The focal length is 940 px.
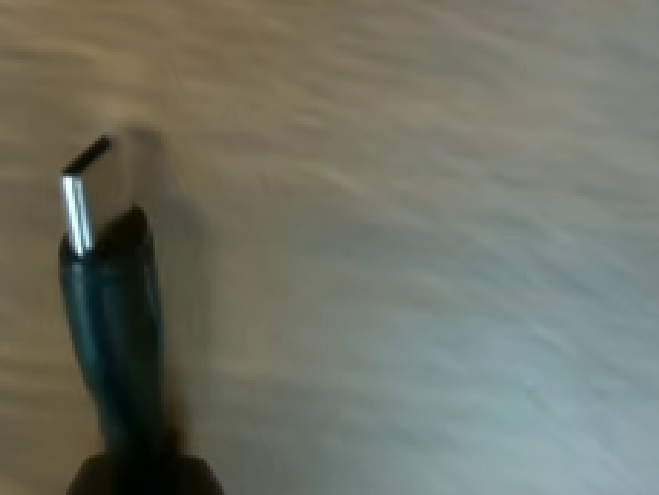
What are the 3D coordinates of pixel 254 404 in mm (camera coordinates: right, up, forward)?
(-8, -16, 97)

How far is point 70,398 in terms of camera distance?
92mm

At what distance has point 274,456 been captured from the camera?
101 millimetres

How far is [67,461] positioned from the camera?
0.096m

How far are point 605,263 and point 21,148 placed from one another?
0.185 ft

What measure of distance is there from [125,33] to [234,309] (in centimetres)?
2.9

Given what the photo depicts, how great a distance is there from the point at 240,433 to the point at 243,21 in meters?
0.044

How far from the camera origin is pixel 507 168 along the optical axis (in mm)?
89

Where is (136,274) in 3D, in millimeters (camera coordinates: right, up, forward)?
(-18, -3, 84)

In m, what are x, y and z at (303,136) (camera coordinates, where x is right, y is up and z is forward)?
(-0.003, 0.010, 0.083)

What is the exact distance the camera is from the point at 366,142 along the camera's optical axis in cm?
8.5

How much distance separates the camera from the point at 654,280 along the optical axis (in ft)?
0.324

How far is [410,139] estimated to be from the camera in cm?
8.6

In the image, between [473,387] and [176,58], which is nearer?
[176,58]

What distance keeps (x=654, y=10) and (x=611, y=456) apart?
4.9 cm

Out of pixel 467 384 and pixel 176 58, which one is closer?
pixel 176 58

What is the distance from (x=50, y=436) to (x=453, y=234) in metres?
0.045

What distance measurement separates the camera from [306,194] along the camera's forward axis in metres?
0.086

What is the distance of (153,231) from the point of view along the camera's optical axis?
85mm

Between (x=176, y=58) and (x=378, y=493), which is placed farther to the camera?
(x=378, y=493)
